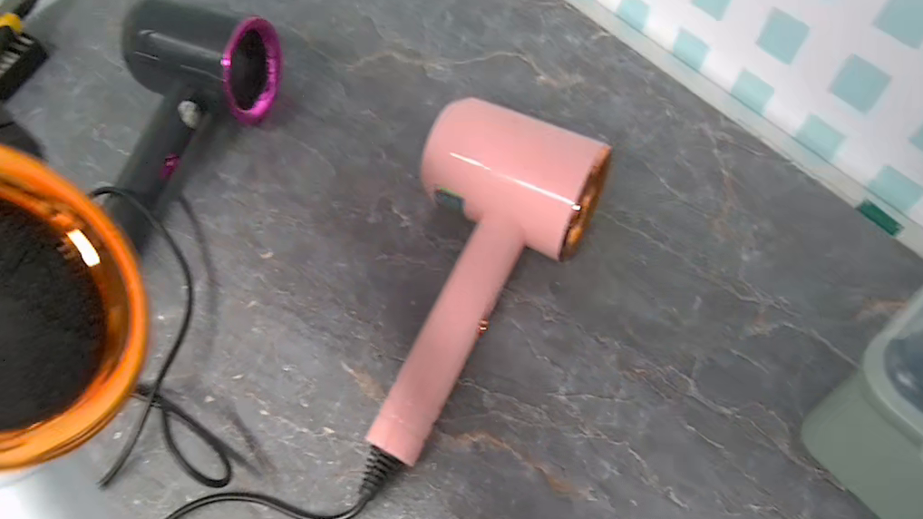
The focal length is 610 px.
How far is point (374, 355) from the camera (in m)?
0.424
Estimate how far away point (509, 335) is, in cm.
41.6
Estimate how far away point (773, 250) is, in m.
0.414
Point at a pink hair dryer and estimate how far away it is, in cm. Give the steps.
Pixel: (509, 167)
Opposite edges: (406, 464), (531, 118)
Span in pixels = √((531 - 406)² + (464 - 118)²) = 368 px
True span ≈ 22.0 cm
Distance = focal length · true span / span in pixels = 610 · 22.0 / 368 = 36.5 cm
